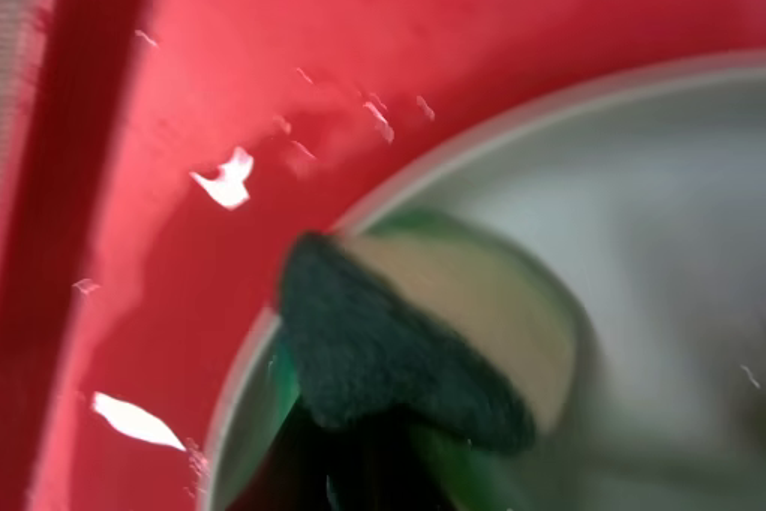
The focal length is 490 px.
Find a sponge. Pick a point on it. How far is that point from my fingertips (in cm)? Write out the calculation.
Where the fingertips would meet: pixel (340, 414), depth ≈ 9.5 cm
Sponge: pixel (429, 318), depth ≈ 8.6 cm
Forward = object depth - fingertip depth = 8.6 - 9.5 = -0.9 cm
Right of the fingertips ≈ 1.6 cm
Down from the fingertips ≈ -2.0 cm
Distance = √(forward² + right² + down²) = √((-0.9)² + 1.6² + (-2.0)²) = 2.7 cm
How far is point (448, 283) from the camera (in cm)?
9.0
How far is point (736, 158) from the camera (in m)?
0.086
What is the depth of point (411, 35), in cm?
9.8
